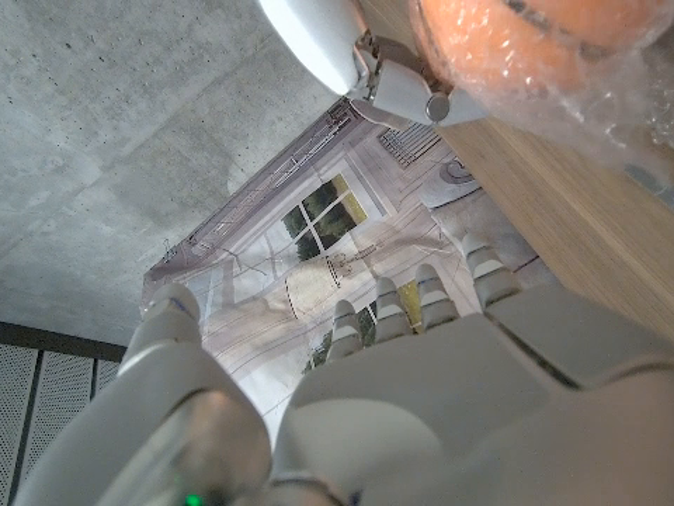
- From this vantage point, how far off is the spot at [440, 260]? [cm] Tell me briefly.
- About 55.6cm.
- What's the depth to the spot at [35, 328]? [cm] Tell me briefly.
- Estimated at 123.8cm.
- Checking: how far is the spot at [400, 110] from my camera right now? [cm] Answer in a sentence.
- That's 17.2cm.
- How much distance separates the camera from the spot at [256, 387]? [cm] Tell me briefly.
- About 56.1cm from the camera.
